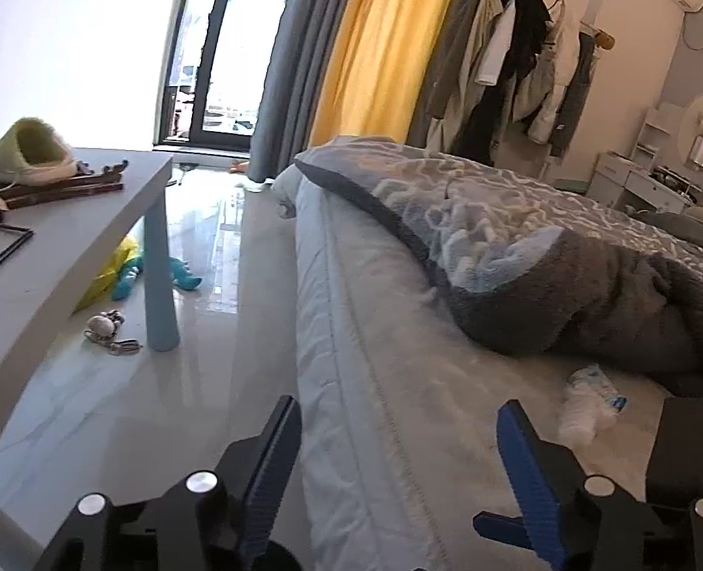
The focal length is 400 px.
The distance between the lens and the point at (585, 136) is 6.7 feet.
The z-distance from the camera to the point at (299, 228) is 3.3 feet.
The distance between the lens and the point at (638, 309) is 1.3 feet.
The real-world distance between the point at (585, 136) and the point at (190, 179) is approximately 7.4 feet.
